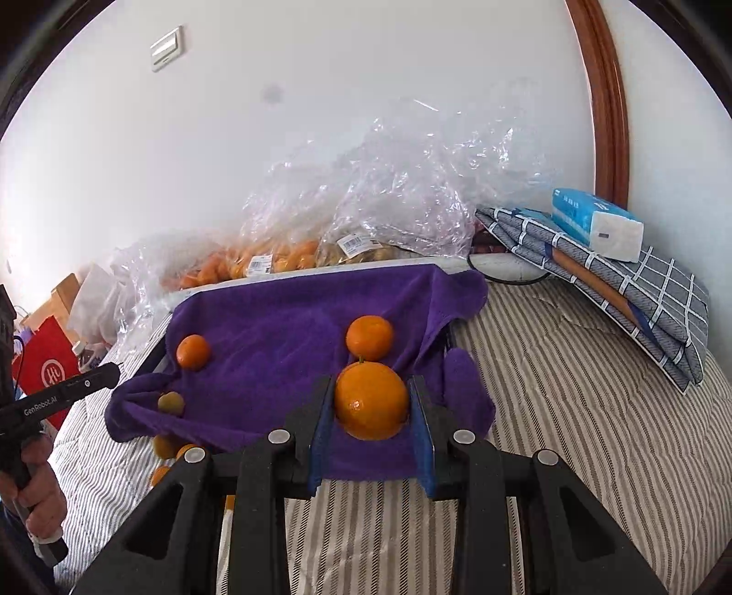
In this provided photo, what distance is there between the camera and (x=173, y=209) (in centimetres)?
45.4

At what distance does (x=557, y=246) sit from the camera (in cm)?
23.4

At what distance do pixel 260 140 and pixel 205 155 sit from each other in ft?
0.396

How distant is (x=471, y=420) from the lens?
0.495 feet

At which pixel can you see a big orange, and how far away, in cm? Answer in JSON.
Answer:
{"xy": [371, 408], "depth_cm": 10.0}

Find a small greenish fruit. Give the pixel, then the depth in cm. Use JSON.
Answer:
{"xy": [170, 403], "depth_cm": 20.4}

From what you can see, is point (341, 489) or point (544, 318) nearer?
point (341, 489)

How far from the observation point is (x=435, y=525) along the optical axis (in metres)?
0.126

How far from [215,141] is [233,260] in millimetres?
231

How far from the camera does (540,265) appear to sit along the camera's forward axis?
267mm

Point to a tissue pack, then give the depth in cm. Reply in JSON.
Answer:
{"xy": [595, 224], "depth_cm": 23.8}

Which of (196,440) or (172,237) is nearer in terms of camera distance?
(196,440)

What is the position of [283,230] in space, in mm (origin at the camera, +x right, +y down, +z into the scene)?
(-143, -132, 430)

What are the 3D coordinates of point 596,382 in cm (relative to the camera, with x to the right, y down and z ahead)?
(18.6, 5.9, 17.3)

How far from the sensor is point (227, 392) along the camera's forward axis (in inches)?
9.25

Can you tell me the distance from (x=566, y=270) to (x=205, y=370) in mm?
392

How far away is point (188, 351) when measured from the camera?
10.04 inches

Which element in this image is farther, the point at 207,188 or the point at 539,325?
the point at 207,188

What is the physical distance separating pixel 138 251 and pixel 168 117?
295 mm

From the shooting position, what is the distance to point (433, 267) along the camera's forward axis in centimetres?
28.8
